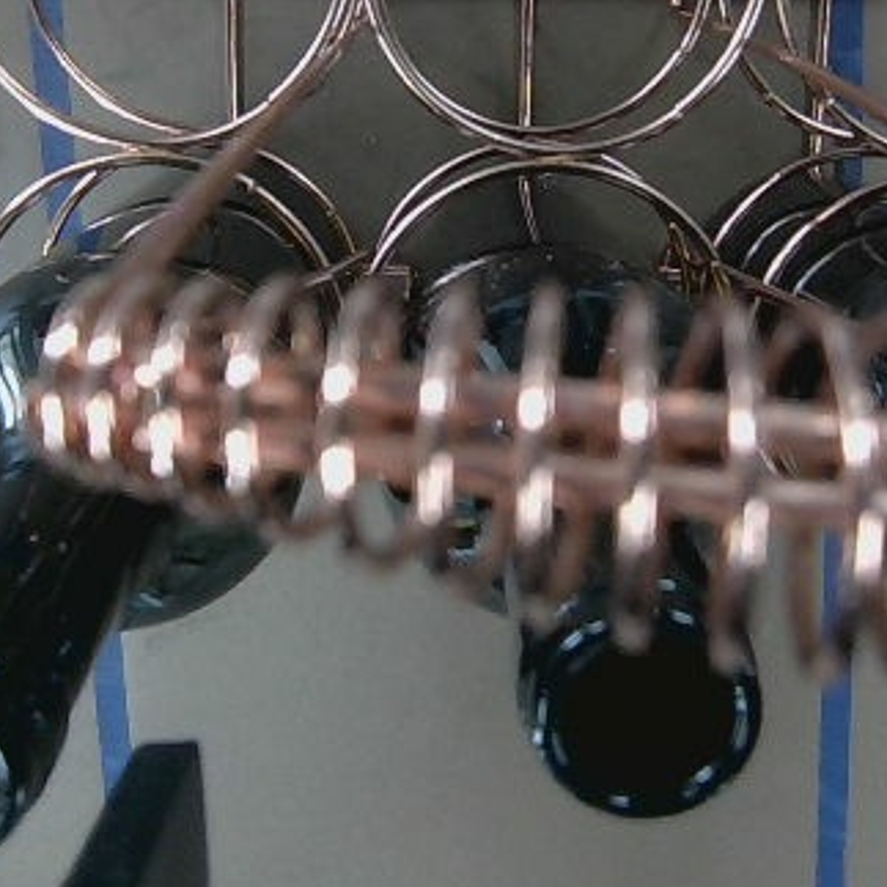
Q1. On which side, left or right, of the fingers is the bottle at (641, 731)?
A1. right

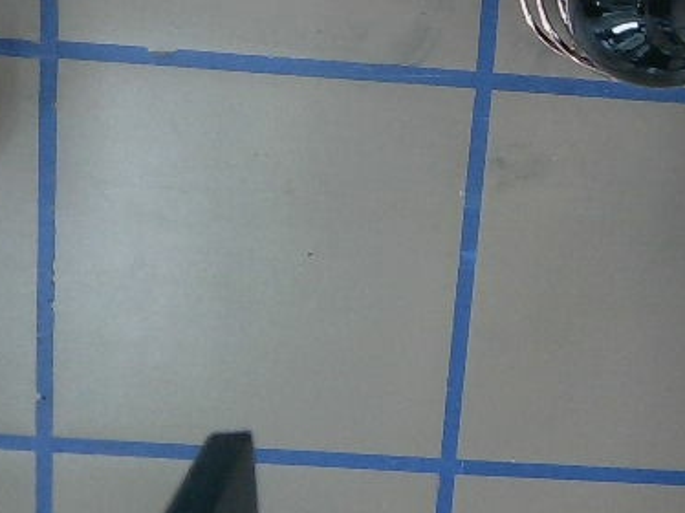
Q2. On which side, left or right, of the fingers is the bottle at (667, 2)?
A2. right

